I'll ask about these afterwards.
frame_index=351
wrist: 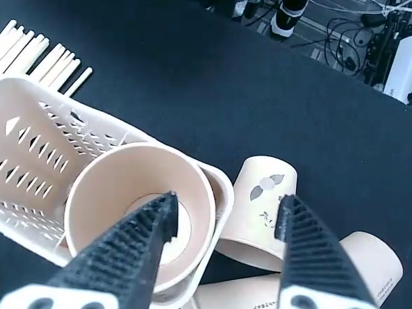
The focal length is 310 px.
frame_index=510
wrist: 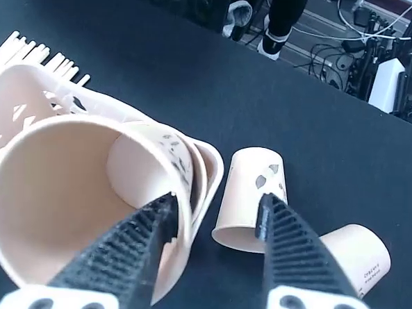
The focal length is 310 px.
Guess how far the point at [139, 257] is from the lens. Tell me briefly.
Close to 9.5 cm.
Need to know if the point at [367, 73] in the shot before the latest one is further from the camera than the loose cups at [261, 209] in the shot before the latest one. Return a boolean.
True
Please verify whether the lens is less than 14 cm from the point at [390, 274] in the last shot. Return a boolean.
False
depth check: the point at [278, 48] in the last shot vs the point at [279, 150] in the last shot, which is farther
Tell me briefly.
I think the point at [278, 48] in the last shot.
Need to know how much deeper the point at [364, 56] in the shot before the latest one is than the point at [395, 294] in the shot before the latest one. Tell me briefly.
Estimated 89.7 cm.
